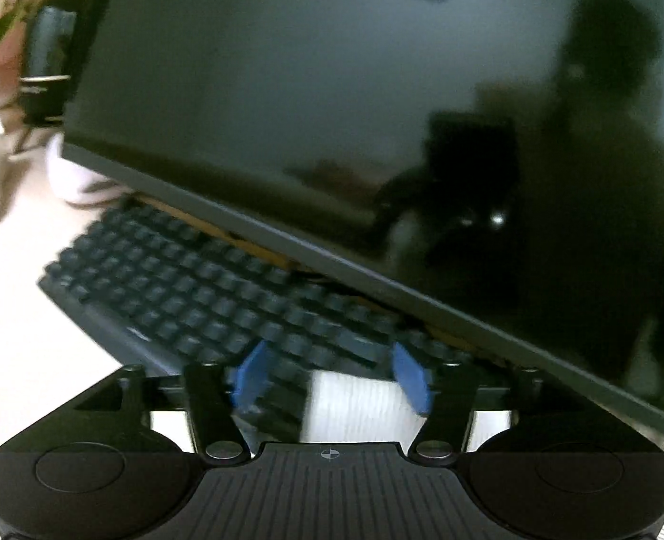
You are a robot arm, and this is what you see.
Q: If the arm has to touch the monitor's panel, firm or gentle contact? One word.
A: Gentle
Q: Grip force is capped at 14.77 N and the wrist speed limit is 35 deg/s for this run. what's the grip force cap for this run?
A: 14.77 N
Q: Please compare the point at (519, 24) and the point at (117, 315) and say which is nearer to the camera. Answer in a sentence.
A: Pretty sure it's the point at (519, 24).
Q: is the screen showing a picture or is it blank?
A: The screen is blank and dark, with only reflections on it.
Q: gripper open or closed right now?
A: The gripper is open, with its two blue-padded fingers apart.
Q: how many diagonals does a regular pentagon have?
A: A regular pentagon has five diagonals.
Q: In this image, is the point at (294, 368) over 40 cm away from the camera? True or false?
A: false
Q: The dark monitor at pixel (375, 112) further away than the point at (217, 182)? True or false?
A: false
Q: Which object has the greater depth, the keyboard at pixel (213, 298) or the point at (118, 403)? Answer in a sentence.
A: The keyboard at pixel (213, 298) is further.
